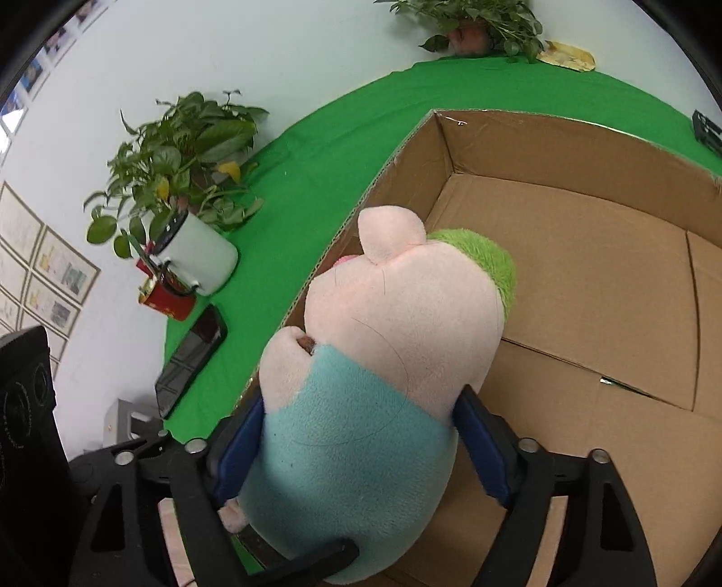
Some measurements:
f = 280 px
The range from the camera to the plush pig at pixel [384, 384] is 9.1cm.
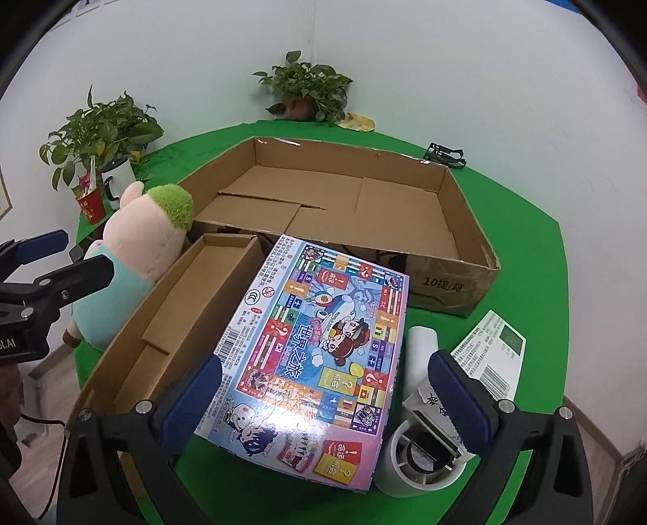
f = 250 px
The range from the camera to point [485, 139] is 76.8cm.
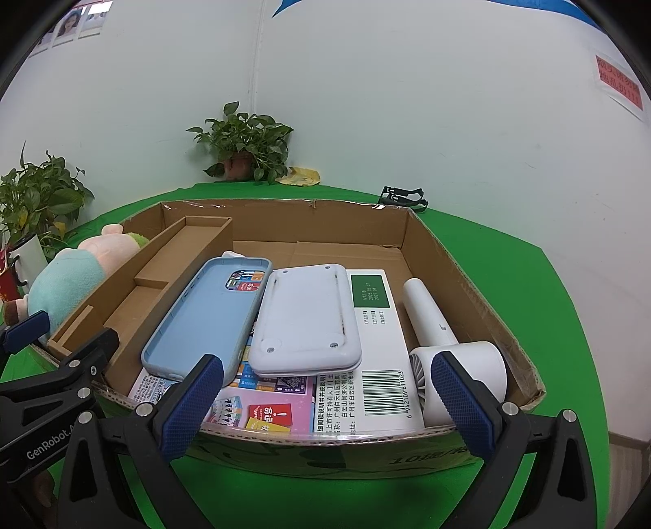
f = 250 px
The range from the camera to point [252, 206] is 38.8cm.
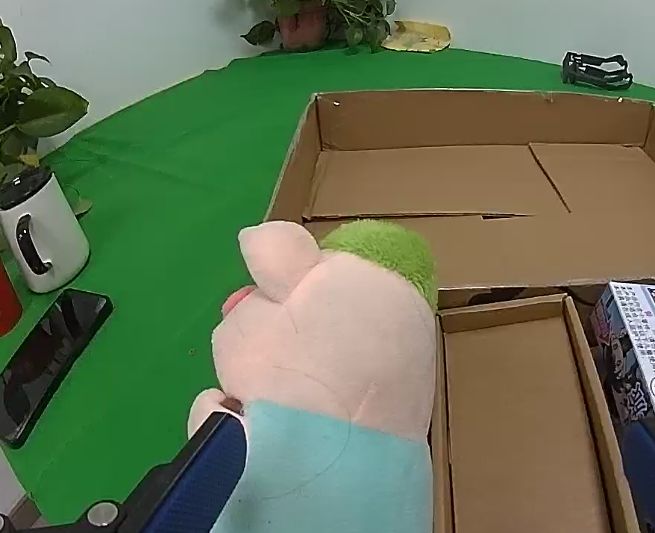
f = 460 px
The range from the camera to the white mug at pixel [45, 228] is 38.9cm.
